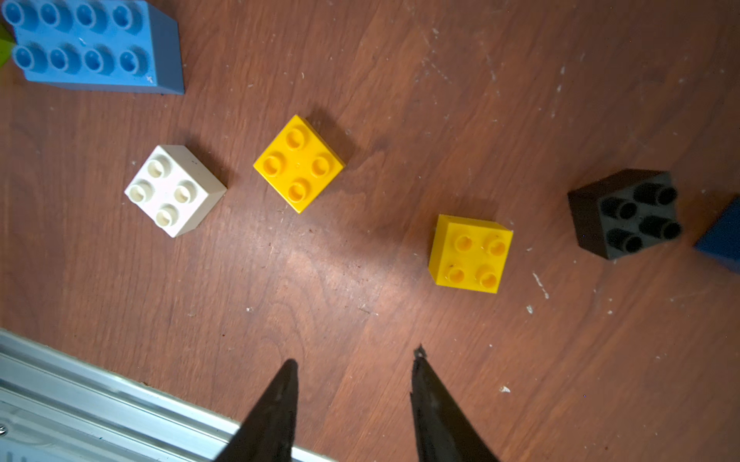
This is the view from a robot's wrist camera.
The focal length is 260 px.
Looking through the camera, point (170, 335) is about 16.9cm away.
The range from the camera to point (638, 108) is 12.7cm.
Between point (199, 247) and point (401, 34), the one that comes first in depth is point (401, 34).
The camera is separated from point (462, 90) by 12.8cm.
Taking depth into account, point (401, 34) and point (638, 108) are 12.2cm apart.
